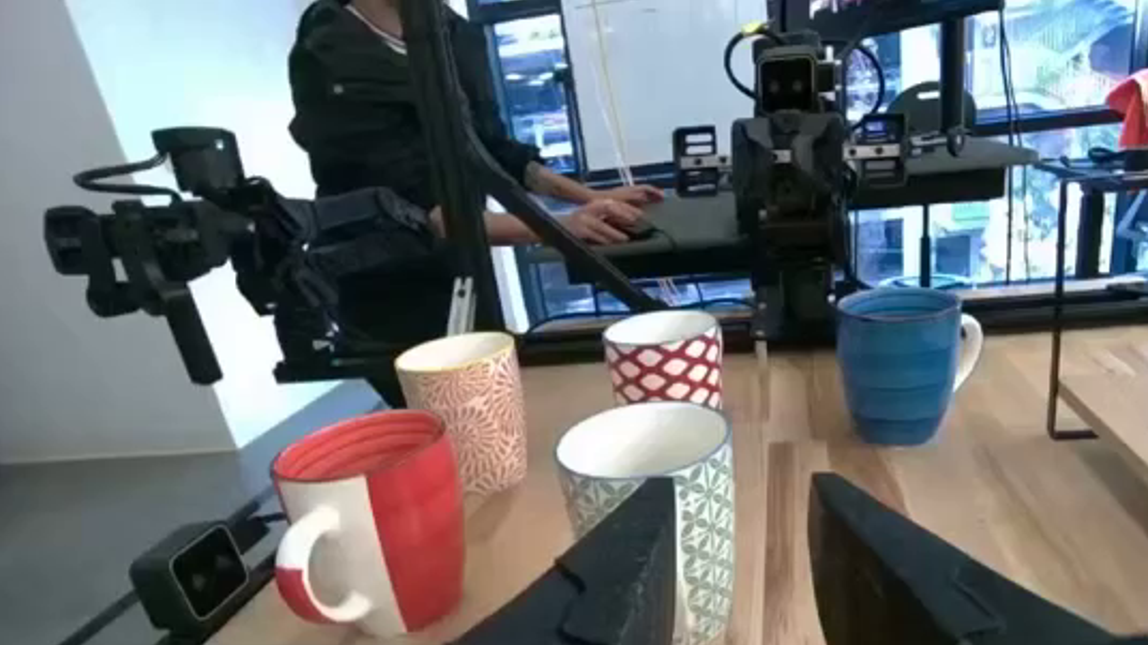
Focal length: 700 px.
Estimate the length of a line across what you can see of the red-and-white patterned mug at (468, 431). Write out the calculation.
Actual size ≈ 12.6 cm
Endpoints: (452, 336), (479, 494)
Size in the image = √((479 − 452)² + (494 − 336)²) = 160 px
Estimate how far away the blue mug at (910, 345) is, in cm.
52.1
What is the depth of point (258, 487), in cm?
266.4
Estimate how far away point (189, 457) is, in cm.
303.2
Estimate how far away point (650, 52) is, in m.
3.422
